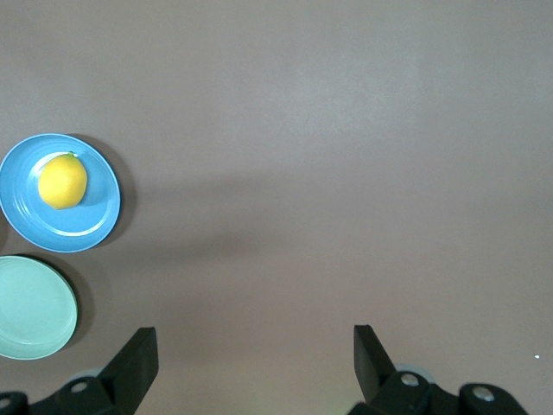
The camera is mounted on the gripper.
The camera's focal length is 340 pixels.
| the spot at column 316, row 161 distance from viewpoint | 0.56 metres |
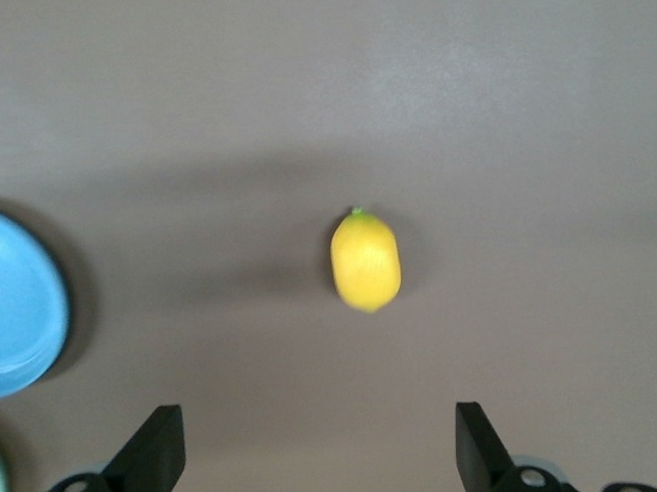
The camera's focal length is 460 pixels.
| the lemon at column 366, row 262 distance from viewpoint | 0.40 metres |
